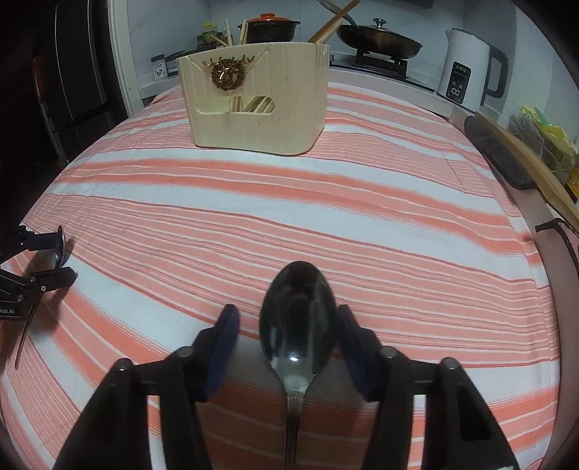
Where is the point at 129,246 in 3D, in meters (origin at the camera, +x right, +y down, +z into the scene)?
(-0.130, -0.003, 0.153)

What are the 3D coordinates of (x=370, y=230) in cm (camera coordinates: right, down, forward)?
(6.3, -1.4, 15.8)

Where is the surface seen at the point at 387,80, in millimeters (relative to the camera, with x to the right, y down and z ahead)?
(254, -425, 390)

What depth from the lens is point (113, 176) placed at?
0.23 meters

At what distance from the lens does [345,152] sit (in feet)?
0.75

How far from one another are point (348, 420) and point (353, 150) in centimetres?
25.4

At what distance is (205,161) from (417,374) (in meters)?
0.26

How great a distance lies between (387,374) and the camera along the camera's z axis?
0.210ft

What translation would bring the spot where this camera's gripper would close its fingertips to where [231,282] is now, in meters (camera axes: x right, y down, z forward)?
(-0.035, -0.016, 0.005)

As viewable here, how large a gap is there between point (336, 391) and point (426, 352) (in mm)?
59

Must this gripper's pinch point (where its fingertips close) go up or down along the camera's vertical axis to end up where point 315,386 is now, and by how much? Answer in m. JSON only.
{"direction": "down", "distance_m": 0.034}

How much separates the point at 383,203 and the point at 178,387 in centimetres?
18.9

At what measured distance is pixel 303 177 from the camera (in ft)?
0.65

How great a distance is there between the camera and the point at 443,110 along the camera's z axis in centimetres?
38.0

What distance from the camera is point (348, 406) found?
0.09 meters

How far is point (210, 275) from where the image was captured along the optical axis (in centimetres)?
13.7

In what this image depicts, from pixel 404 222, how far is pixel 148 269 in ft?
0.66

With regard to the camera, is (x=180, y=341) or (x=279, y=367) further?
(x=180, y=341)

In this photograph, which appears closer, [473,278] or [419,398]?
[419,398]

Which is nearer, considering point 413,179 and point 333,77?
point 413,179

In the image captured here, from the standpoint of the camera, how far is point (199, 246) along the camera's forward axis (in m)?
0.15

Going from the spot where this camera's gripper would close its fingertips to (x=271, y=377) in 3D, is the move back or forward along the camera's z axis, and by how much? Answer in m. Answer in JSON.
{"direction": "back", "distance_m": 0.028}

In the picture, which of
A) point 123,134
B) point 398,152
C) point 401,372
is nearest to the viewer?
point 401,372

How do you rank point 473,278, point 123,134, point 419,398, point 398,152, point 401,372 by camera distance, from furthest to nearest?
point 123,134 > point 398,152 > point 473,278 > point 419,398 > point 401,372

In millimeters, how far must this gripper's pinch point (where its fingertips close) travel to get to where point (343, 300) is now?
34

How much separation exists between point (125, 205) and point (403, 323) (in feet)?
0.86

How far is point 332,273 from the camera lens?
0.14 metres
